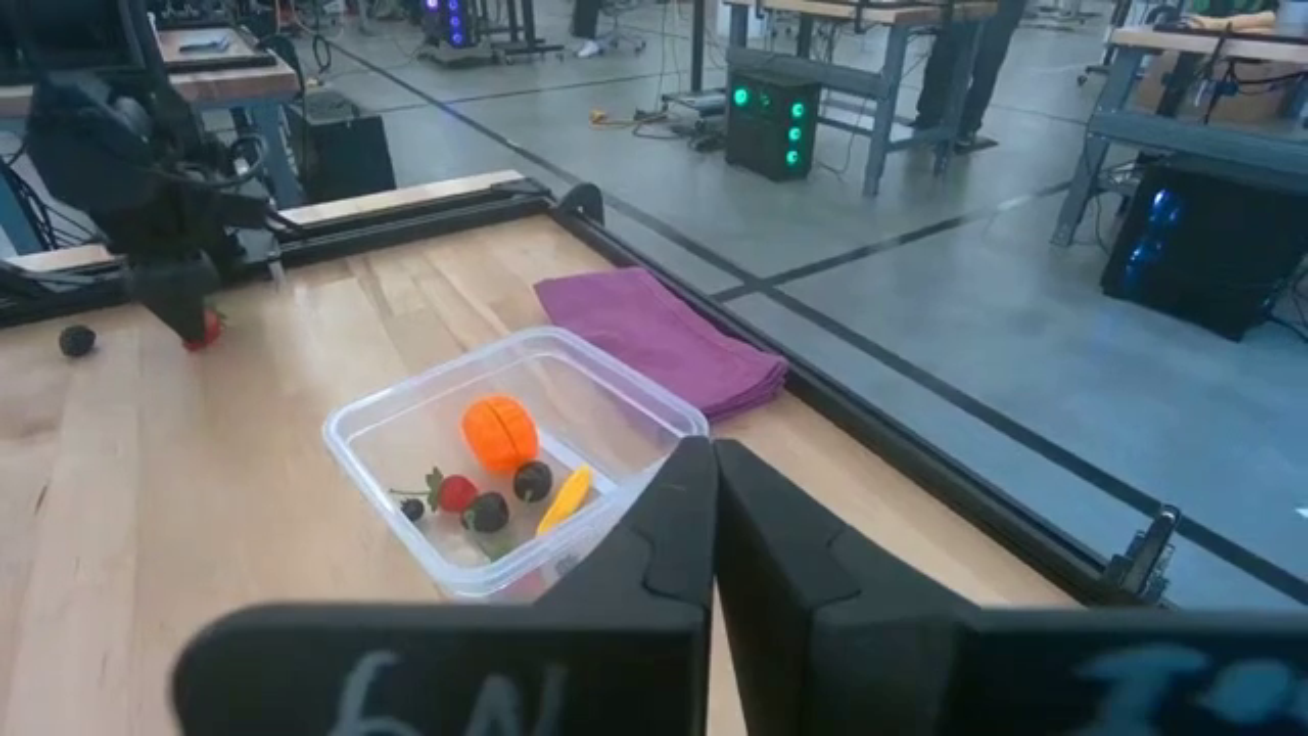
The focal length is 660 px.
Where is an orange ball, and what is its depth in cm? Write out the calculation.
Location: (499, 432)
Edge pixels: (483, 397), (519, 469)
Span in the image = sqrt((519 - 483)^2 + (469 - 397)^2) = 80 px
Actual span ≈ 5.2 cm
Distance from the camera = focal length * actual span / span in the image = 660 * 5.2 / 80 = 42.9 cm
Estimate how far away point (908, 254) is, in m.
2.774
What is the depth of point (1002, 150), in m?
3.994
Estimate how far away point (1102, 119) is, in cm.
262.2
